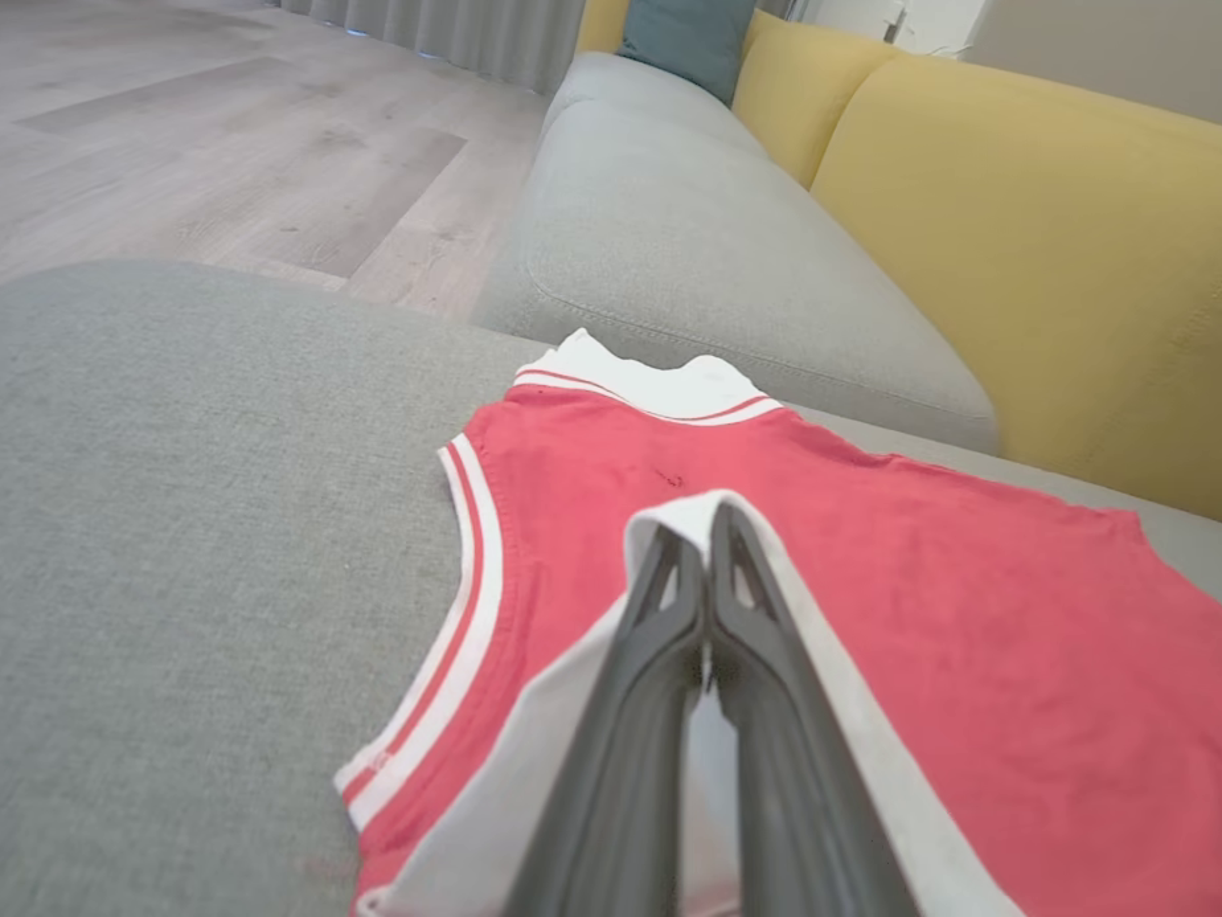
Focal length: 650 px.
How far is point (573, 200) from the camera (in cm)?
73.2
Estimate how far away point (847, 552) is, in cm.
30.3
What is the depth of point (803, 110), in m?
1.655
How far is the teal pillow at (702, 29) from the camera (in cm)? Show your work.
True size ≈ 43.1 cm
Edges: (627, 11), (743, 39)
Size in pixels = √((743 − 627)² + (39 − 11)²) = 119 px
Distance = focal length × true size / size in pixels = 650 × 43.1 / 119 = 235.4 cm
